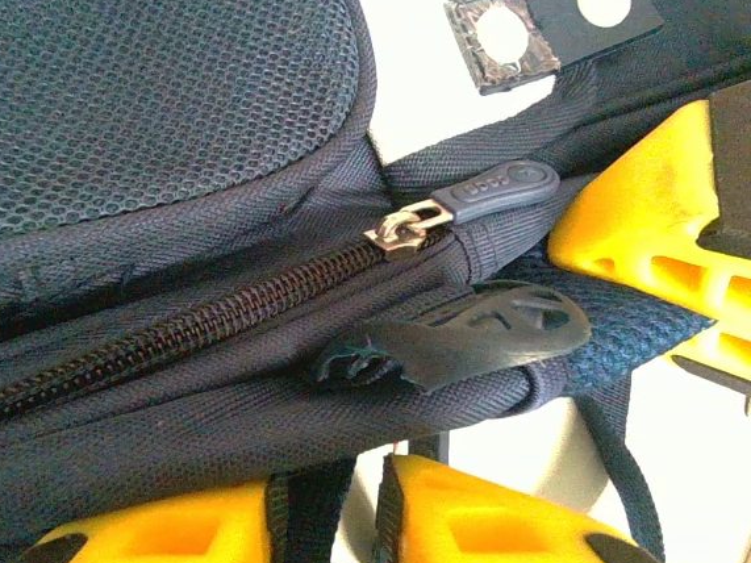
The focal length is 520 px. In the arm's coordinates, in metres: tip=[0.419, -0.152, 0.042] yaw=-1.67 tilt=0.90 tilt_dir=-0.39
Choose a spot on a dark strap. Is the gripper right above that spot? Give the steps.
Dark strap: pixel (311, 511)
Spot straight below the gripper: (319, 481)
Offset right in the image ≈ 0.001 m
Offset up in the image ≈ -0.006 m
Image right, in the arm's axes = (cos(yaw), sin(yaw)) = (cos(-1.67), sin(-1.67)) = (-0.099, -0.995)
Image up, in the arm's axes = (-sin(yaw), cos(yaw)) = (0.995, -0.099)
Move = offset right × image right + offset up × image up = 0.001 × (-0.099, -0.995) + (-0.006) × (0.995, -0.099) = (-0.006, 0.000) m
Target = tip + move = (0.419, -0.152) + (-0.006, 0.000) = (0.413, -0.152) m
Length of the move = √((-0.006)² + 0.000²) = 0.006 m
Lined up (within 0.02 m)? 0.006 < 0.02, so yes
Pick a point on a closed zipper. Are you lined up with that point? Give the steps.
Closed zipper: pixel (172, 326)
Spot straight below the gripper: (319, 481)
Offset right in the image ≈ -0.031 m
Offset up in the image ≈ 0.022 m
Image right, in the arm's axes = (cos(yaw), sin(yaw)) = (cos(-1.67), sin(-1.67)) = (-0.099, -0.995)
Image up, in the arm's axes = (-sin(yaw), cos(yaw)) = (0.995, -0.099)
Move = offset right × image right + offset up × image up = -0.031 × (-0.099, -0.995) + 0.022 × (0.995, -0.099) = (0.025, 0.029) m
Target = tip + move = (0.419, -0.152) + (0.025, 0.029) = (0.444, -0.123) m
Length of the move = √(0.025² + 0.029²) = 0.038 m
Lined up (within 0.02 m)? 0.038 ≥ 0.02, so no
